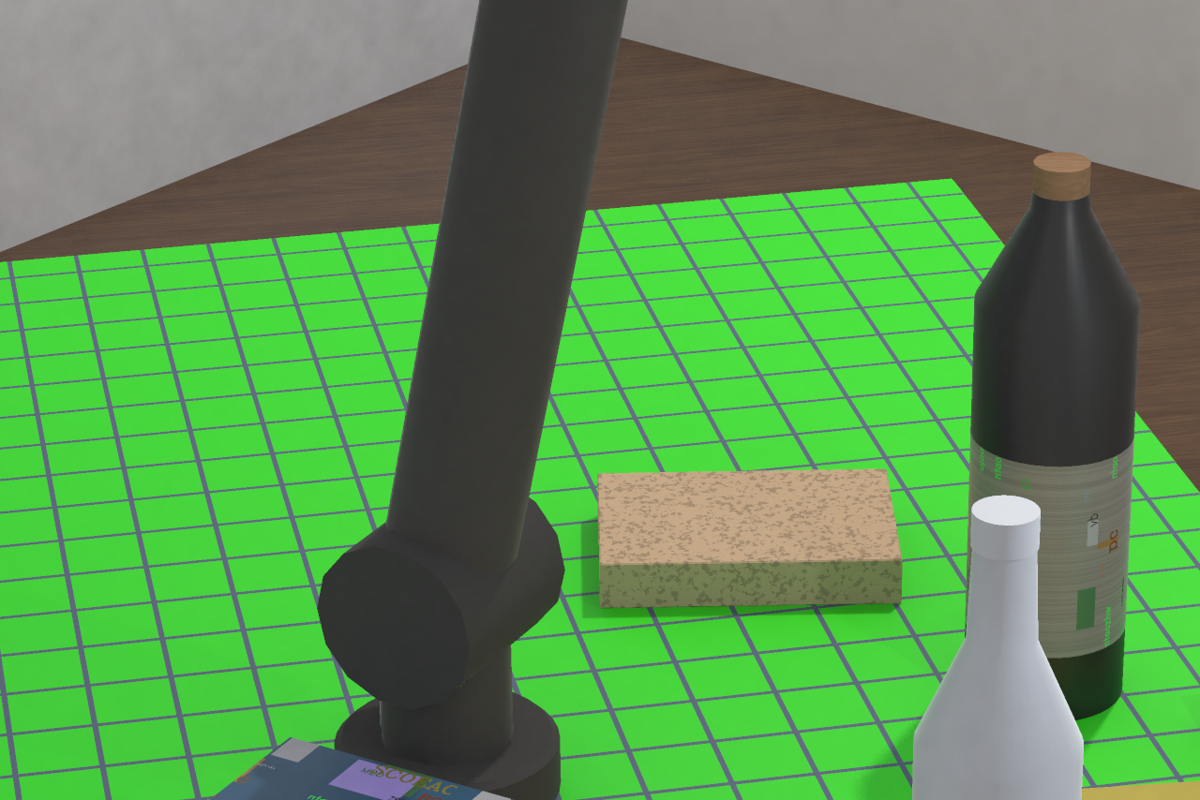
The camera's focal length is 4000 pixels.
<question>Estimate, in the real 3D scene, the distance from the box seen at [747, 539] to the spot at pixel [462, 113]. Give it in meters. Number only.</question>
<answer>0.48</answer>
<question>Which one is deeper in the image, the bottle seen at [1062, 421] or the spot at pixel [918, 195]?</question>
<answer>spot at pixel [918, 195]</answer>
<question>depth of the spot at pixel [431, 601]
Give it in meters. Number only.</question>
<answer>2.02</answer>
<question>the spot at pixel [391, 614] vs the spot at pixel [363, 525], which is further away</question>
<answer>spot at pixel [363, 525]</answer>
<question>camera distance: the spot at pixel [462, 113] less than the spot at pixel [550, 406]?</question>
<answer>yes</answer>
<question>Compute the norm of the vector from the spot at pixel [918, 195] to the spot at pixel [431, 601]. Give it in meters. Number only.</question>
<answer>0.97</answer>
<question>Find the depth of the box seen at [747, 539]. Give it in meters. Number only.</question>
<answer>2.33</answer>
